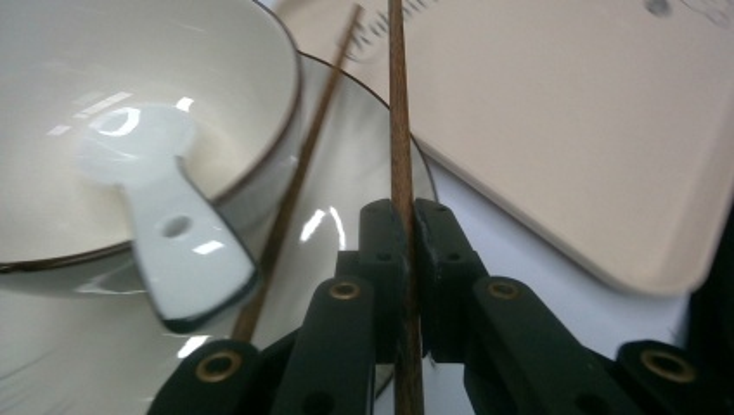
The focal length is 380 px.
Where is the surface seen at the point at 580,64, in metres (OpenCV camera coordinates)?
(0.143, -0.096, 0.251)

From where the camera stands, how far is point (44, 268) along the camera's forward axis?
0.254 feet

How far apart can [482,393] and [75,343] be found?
0.457 feet

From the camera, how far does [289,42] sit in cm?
12.1

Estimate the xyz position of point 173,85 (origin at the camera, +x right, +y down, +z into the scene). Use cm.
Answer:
(-7.7, -4.9, 14.8)

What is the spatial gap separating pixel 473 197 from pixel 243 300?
14.8 cm

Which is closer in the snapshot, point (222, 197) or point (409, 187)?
point (222, 197)

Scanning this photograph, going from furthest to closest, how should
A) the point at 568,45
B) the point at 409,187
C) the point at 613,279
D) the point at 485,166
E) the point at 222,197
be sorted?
the point at 568,45 → the point at 485,166 → the point at 613,279 → the point at 409,187 → the point at 222,197

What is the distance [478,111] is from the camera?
21.7 cm

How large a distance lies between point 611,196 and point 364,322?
7.57 inches

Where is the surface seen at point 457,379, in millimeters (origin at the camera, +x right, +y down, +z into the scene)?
(36, 68, 147)

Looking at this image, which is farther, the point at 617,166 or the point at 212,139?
the point at 617,166

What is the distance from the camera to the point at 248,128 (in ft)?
0.484

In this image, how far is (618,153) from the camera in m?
0.217

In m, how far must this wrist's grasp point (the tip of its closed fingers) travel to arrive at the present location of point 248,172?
0.047

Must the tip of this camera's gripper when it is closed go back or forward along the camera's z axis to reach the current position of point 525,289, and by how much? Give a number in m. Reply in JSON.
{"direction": "back", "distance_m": 0.043}

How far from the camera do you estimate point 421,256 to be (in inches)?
3.49

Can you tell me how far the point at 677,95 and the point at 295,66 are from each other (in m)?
0.267

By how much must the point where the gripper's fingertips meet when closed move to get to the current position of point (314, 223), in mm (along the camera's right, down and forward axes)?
(-33, 0, 52)

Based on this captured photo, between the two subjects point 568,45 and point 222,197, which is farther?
point 568,45

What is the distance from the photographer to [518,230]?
184 millimetres

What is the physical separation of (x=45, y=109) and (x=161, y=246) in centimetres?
10.4

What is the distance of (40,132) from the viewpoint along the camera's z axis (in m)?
0.130

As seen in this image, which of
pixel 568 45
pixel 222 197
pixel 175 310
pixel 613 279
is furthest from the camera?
pixel 568 45

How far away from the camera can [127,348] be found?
133 millimetres

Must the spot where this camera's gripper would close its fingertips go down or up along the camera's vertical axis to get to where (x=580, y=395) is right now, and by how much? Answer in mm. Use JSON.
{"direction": "down", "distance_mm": 17}

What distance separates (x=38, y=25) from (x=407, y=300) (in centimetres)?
15.1
